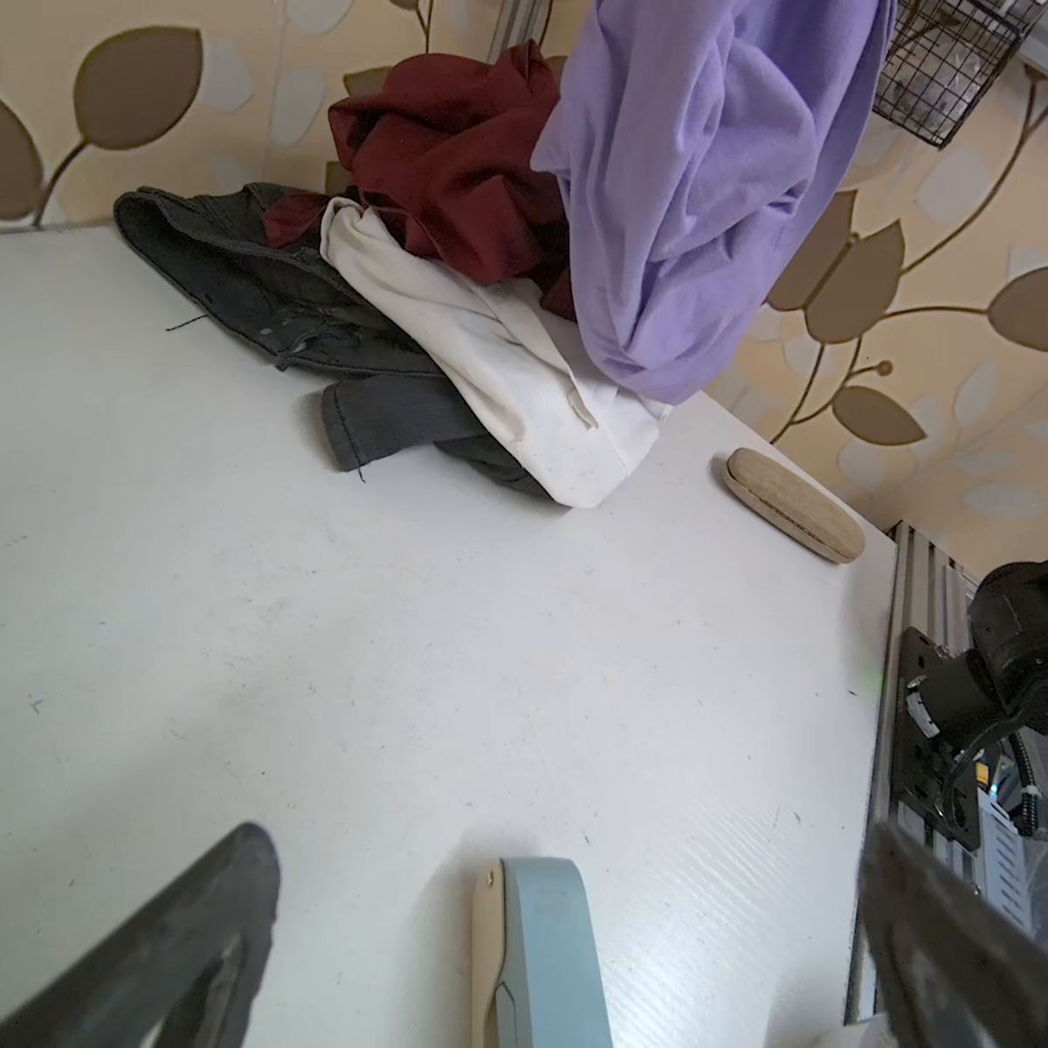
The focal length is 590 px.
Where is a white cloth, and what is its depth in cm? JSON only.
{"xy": [506, 363], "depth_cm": 40.4}
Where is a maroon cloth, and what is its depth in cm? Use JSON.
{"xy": [451, 154], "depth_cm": 41.9}
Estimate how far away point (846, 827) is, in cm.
39.3
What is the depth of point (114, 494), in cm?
32.3
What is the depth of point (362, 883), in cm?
25.7
